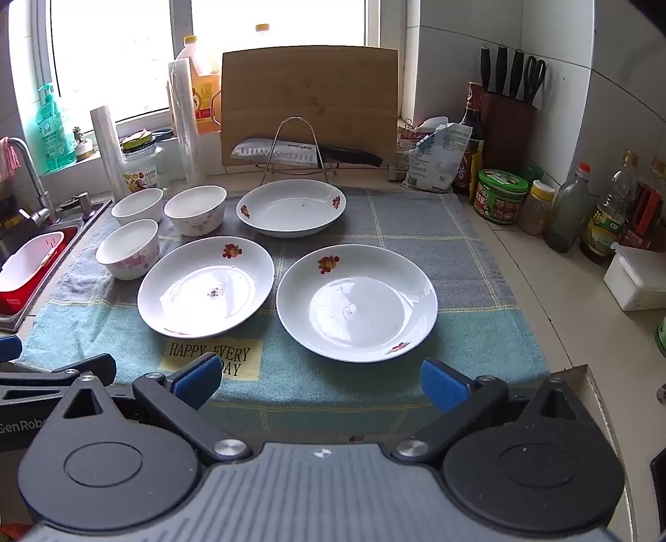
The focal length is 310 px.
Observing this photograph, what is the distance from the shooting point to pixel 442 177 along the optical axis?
0.56 m

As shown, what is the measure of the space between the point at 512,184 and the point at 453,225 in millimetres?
148

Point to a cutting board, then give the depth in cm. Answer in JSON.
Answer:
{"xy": [310, 100], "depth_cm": 52.5}

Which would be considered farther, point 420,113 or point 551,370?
point 420,113

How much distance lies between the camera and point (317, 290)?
38.1 centimetres

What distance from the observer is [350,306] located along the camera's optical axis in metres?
0.36

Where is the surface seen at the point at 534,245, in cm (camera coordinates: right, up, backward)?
(39.0, 7.2, -46.7)

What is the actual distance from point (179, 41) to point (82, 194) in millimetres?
445

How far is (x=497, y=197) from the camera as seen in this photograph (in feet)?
1.59

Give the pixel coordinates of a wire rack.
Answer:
[316, 143]

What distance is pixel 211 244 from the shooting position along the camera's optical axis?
423 millimetres

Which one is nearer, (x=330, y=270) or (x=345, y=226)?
(x=330, y=270)

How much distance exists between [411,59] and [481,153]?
268 mm

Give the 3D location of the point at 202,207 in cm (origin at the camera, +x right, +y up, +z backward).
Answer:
(-21.4, 13.9, -51.5)

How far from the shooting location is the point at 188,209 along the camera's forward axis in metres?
0.51

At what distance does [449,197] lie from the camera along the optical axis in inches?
21.99

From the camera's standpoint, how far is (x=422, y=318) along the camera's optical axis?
32.4cm

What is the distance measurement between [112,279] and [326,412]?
1.237 ft

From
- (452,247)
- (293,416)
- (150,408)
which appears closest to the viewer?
(150,408)
